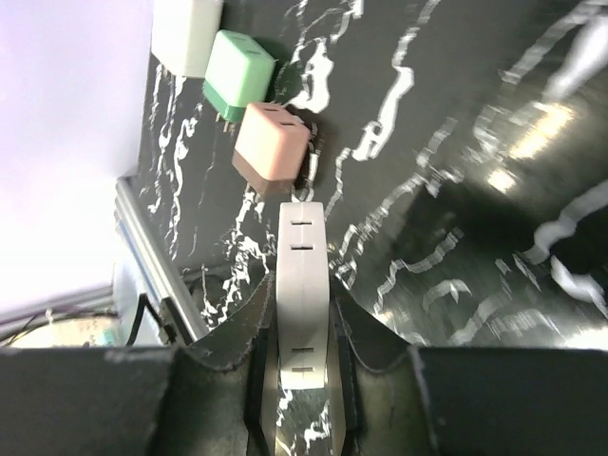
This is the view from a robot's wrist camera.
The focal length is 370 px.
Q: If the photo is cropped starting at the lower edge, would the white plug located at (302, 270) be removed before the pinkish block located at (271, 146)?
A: yes
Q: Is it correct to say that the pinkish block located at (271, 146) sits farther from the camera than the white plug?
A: yes
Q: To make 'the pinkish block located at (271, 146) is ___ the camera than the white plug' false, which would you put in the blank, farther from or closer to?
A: closer to
